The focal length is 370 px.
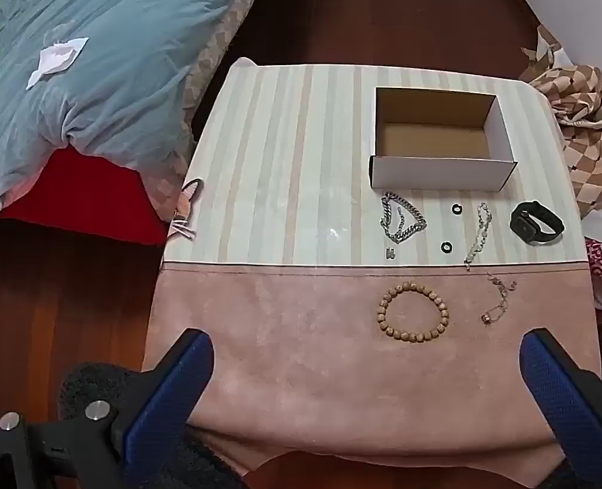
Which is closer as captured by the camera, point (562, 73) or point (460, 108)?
point (460, 108)

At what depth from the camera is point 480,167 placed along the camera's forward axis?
0.402m

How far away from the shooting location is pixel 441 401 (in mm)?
359

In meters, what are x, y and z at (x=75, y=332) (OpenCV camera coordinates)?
(-0.684, 0.266, 0.936)

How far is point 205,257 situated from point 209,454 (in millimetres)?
244

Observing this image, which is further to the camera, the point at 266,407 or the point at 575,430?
the point at 266,407

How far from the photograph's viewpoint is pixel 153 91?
0.498 m

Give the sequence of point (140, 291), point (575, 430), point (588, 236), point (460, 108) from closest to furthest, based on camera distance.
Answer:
point (575, 430) → point (460, 108) → point (588, 236) → point (140, 291)

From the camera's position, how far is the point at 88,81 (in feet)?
1.479

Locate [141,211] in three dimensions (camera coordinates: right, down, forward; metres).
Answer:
(-0.322, -0.061, 0.689)

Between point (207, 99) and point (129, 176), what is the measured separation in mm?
271

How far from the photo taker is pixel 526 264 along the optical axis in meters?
0.401

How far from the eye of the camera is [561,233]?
1.339 feet

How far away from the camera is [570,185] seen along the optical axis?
43.3 cm

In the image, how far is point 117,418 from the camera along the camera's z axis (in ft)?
0.237

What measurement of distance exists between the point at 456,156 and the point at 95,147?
21.22 inches

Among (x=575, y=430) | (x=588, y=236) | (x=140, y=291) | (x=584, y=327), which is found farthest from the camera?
(x=140, y=291)

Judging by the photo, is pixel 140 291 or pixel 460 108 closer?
pixel 460 108

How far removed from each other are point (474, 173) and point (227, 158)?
0.345 meters

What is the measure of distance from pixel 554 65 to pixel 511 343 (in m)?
0.948

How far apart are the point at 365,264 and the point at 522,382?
237 millimetres

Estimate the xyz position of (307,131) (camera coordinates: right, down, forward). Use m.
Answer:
(0.007, -0.166, 0.529)

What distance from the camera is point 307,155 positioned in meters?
0.511
